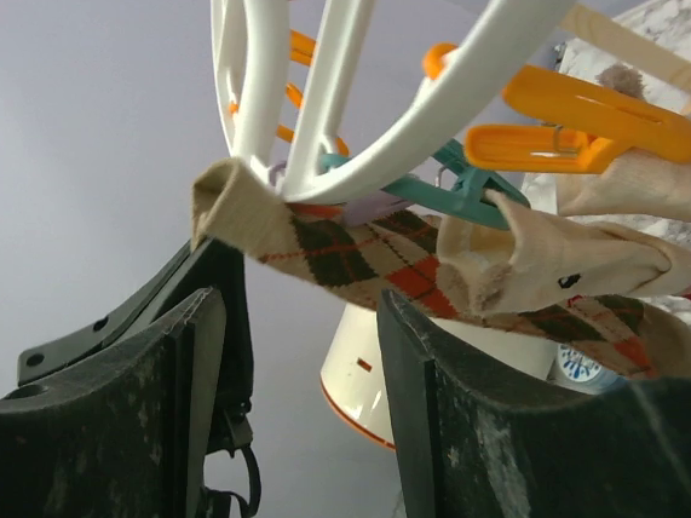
[INFO] the orange clip seen at (586, 113) lateral displacement: Right 9.7 cm.
[INFO] fingertips to the orange clip seen at (586, 113) along approach axis: 5.3 cm.
